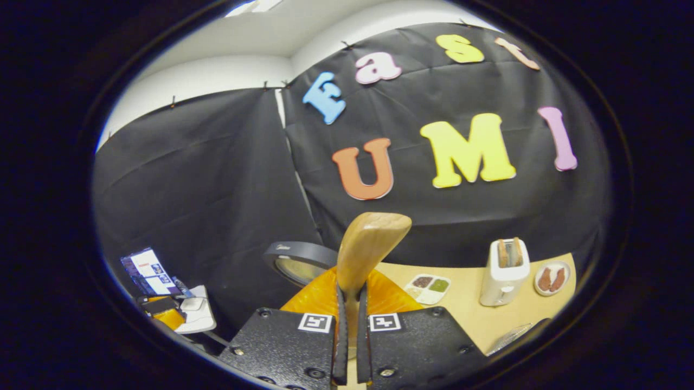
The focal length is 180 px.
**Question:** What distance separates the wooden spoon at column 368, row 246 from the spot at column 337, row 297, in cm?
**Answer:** 4.4 centimeters

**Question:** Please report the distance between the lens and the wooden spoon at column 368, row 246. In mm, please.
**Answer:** 87 millimeters

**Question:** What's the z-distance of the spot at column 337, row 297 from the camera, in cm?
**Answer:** 9.1 centimeters

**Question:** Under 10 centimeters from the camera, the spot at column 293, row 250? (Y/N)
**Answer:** N

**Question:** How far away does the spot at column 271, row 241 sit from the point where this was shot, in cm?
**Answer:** 101.6 centimeters

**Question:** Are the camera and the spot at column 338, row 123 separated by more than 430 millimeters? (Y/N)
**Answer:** Y

